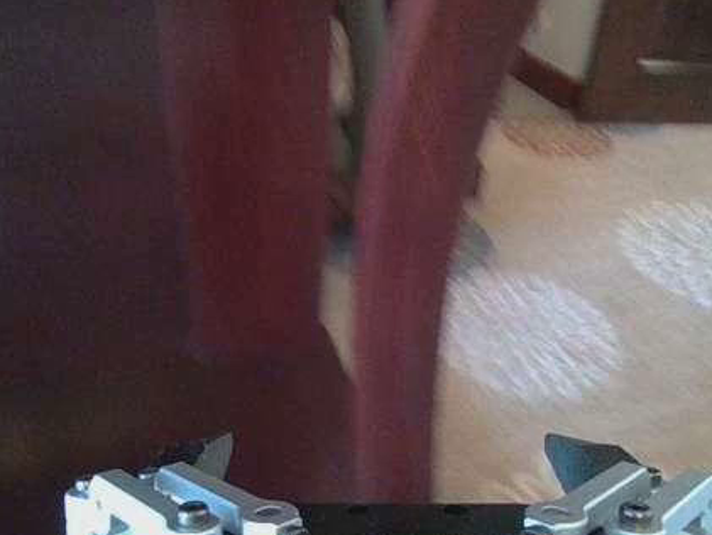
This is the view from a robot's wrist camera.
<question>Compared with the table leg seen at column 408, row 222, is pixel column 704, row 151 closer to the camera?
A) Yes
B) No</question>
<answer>B</answer>
